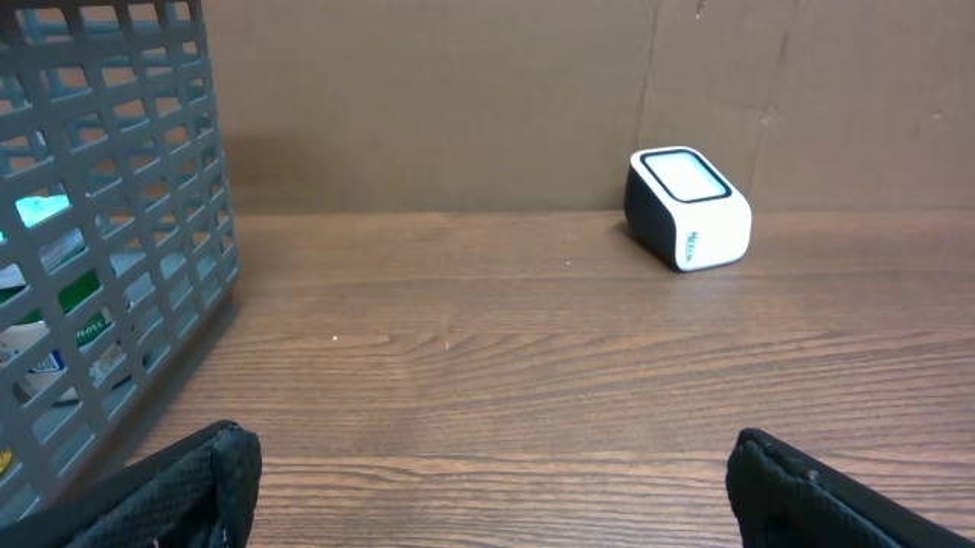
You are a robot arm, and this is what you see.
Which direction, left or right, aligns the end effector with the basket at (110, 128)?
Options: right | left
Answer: left
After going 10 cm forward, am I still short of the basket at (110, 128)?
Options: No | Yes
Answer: Yes
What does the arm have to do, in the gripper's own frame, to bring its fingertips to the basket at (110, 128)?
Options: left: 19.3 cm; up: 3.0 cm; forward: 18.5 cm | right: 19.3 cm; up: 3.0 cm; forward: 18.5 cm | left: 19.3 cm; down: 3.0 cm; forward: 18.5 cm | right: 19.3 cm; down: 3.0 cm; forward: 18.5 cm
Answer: left: 19.3 cm; up: 3.0 cm; forward: 18.5 cm
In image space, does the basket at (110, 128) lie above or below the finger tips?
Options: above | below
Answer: above
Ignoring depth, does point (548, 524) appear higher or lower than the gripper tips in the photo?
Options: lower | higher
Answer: lower
